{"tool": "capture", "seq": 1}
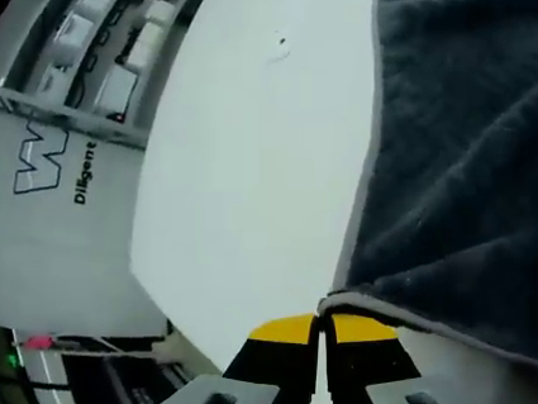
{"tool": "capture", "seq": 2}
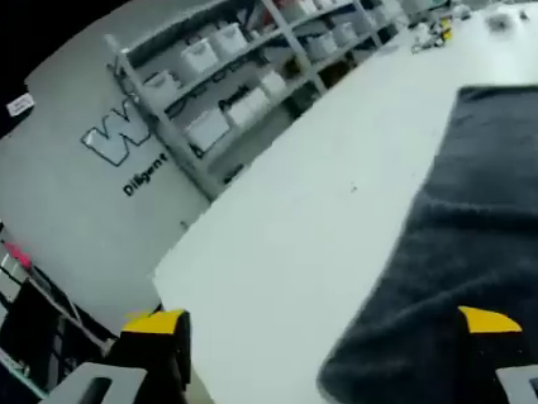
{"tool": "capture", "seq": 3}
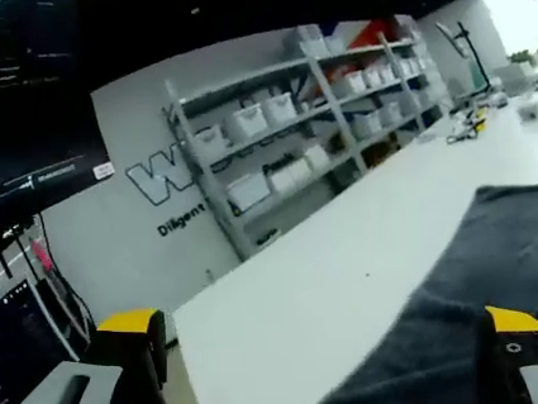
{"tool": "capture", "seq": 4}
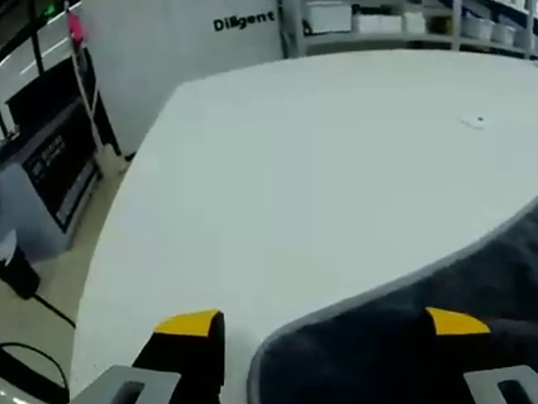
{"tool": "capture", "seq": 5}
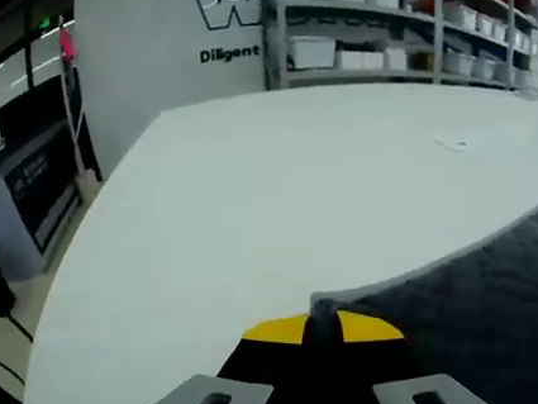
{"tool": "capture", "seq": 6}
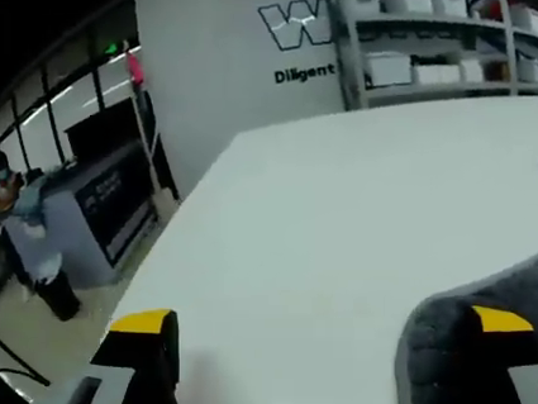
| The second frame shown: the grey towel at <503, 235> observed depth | 0.245 meters |
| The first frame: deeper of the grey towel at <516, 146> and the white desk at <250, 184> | the white desk |
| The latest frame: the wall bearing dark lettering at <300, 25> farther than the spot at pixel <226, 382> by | 1.843 meters |
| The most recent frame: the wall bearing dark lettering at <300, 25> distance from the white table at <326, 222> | 2.314 meters |
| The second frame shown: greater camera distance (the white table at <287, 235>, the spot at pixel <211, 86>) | the spot at pixel <211, 86> |
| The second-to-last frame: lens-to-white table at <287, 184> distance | 0.253 meters |
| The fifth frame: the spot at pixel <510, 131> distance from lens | 0.351 meters |
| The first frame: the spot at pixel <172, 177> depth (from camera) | 0.545 meters |
